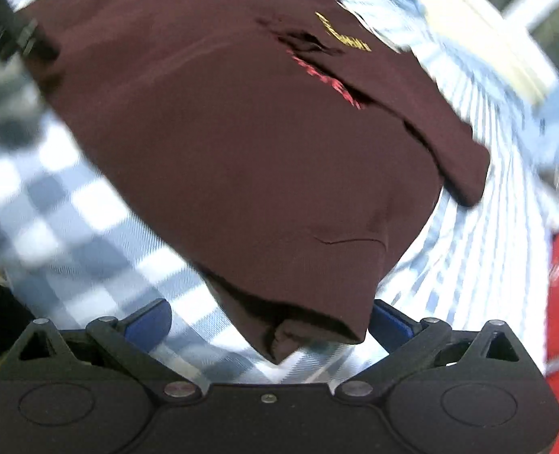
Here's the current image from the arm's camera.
Q1. Need depth of the spot at (132, 246) from the camera. Use metres. Leave out the unit.
A1. 0.154

Q2. Roughly how much farther back than the spot at (65, 428) is the spot at (46, 162)? Use metres. Leave out the unit.
A2. 0.112

Q3. The spot at (46, 162) from the spot at (105, 196), distance? Use metres. Leave out the unit.
A3. 0.051

Q4. Distance from the spot at (132, 246) to the spot at (65, 428)? Use metres. Leave out the unit.
A4. 0.130

Q5. What is the depth value of the spot at (332, 85)? Use metres. Leave out the unit.
A5. 0.311

Q6. Estimate depth: the spot at (90, 249). Use metres. Leave out the unit.
A6. 0.143

Q7. Any idea how far the spot at (332, 85) is from the spot at (50, 185)? Use metres. Leave out the unit.
A7. 0.292

Q8. Range to the spot at (50, 185)? Use metres. Leave out the unit.
A8. 0.143

